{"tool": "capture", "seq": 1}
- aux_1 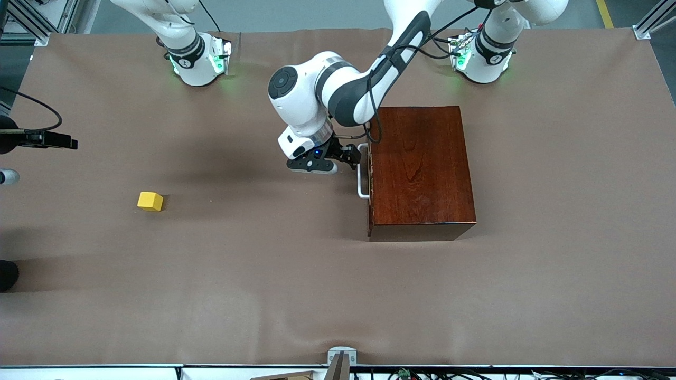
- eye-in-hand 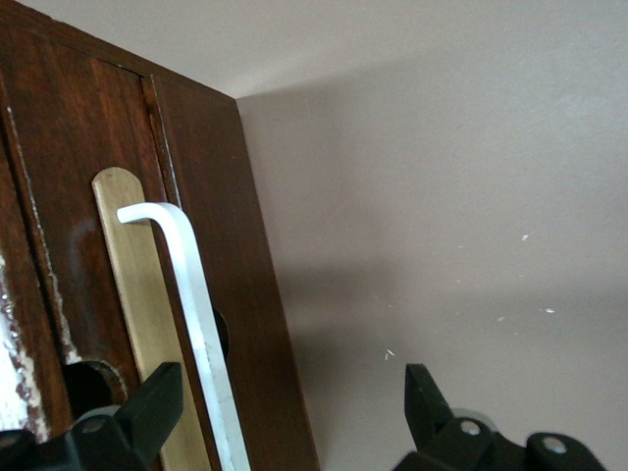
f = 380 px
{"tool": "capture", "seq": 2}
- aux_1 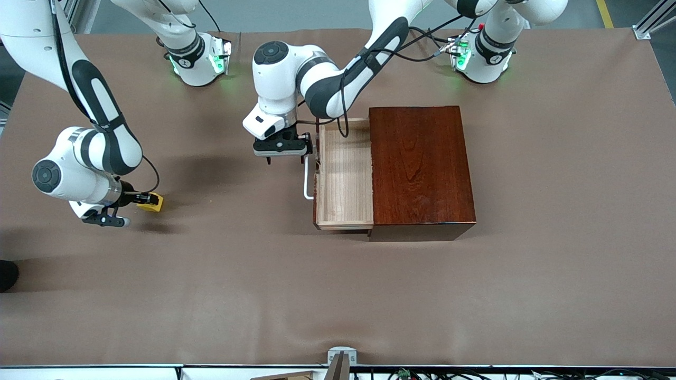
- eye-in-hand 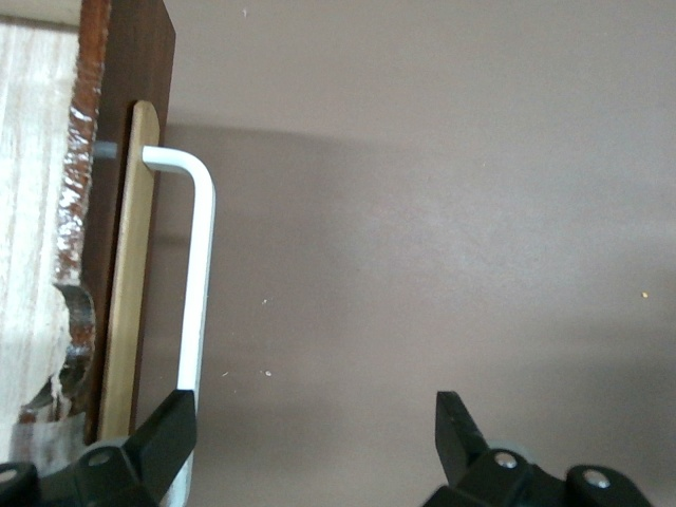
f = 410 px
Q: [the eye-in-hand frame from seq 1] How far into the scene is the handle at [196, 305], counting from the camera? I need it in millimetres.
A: 175
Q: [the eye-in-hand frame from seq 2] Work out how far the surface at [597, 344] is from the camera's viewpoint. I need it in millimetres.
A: 335
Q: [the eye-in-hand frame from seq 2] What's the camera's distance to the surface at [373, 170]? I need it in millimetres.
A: 334
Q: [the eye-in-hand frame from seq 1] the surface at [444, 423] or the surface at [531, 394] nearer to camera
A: surface at [444, 423]
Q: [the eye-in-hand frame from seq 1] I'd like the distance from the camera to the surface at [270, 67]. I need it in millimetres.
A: 313
